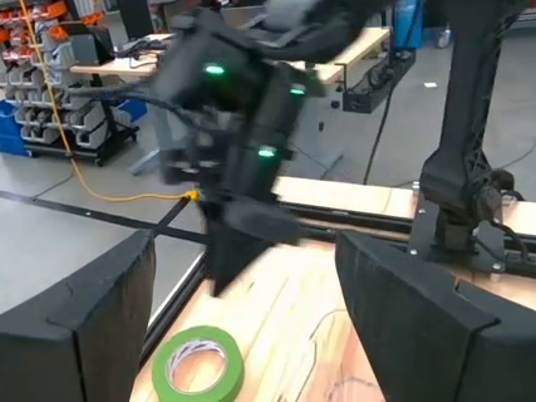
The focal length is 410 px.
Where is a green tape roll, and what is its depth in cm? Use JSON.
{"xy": [197, 339], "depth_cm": 56.9}
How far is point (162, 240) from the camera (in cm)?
223.2
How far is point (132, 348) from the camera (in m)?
0.086
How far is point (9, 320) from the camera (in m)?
0.062
